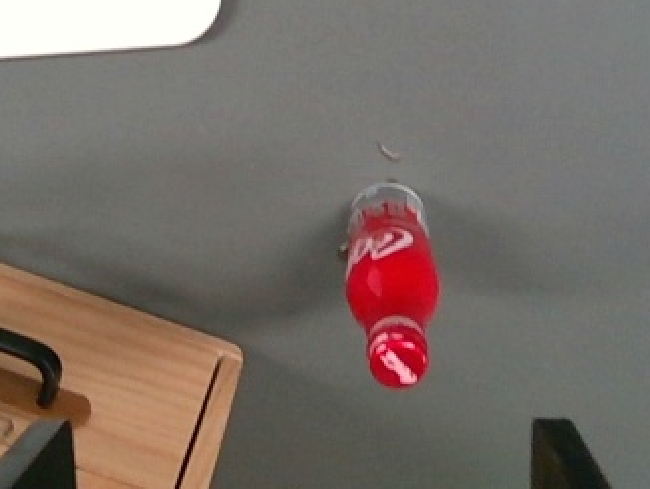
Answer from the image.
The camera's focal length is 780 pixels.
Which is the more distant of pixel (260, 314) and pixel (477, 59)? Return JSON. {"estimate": "pixel (260, 314)"}
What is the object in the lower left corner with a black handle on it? It is a light wooden box or piece of furniture with a black handle.
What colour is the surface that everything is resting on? Grey
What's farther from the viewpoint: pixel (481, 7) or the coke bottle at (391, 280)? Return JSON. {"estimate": "pixel (481, 7)"}
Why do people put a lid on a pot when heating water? A lid keeps the heat in, so the water boils sooner.
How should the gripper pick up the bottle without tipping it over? Grip it gently around the middle and lift straight up.
